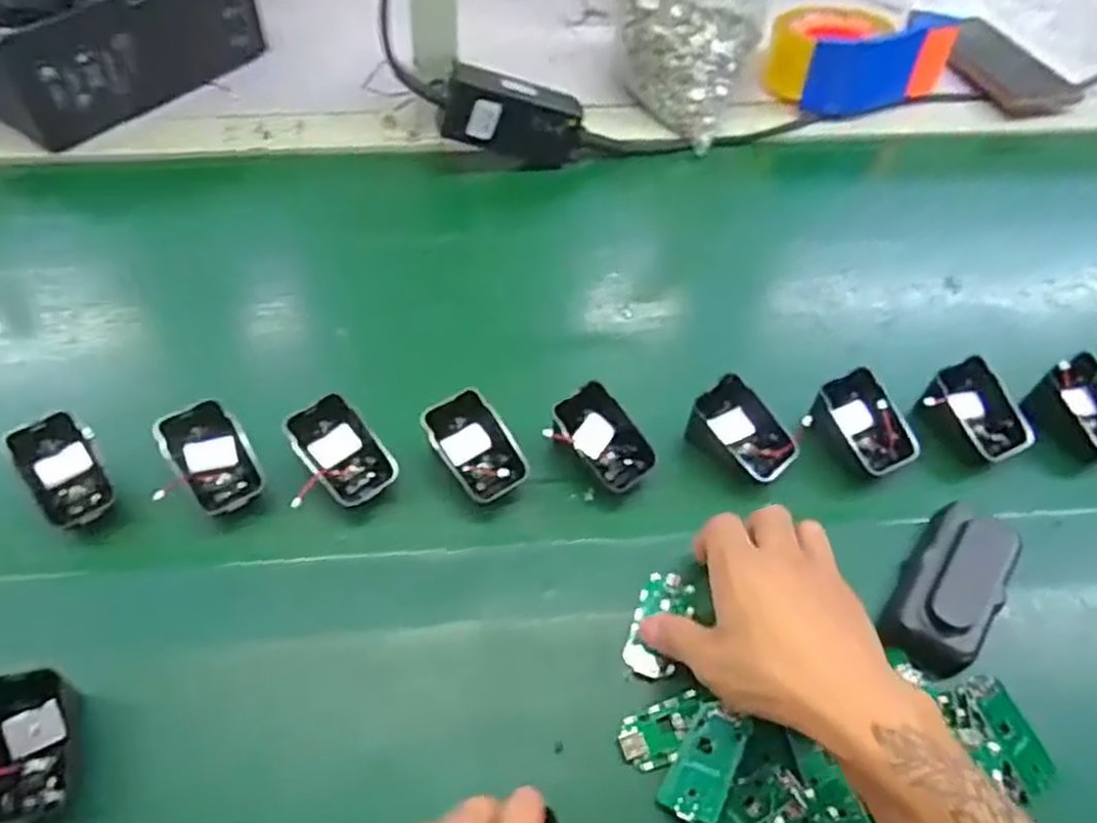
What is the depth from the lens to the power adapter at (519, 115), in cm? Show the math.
Edge pixels: (444, 99), (581, 142)
Actual span across the line of sight: about 11.7 cm
Span in pixels = sqrt((581 - 444)^2 + (142 - 99)^2) = 144 px
Focal length: about 760 px
Distance from the camera = focal length * actual span / span in pixels = 760 * 11.7 / 144 = 61.8 cm
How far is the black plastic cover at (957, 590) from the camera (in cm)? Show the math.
Edge pixels: (991, 515), (912, 666)
Actual span across the line of sight: about 9.9 cm
Span in pixels = sqrt((991 - 912)^2 + (666 - 515)^2) = 170 px
Distance from the camera = focal length * actual span / span in pixels = 760 * 9.9 / 170 = 44.3 cm
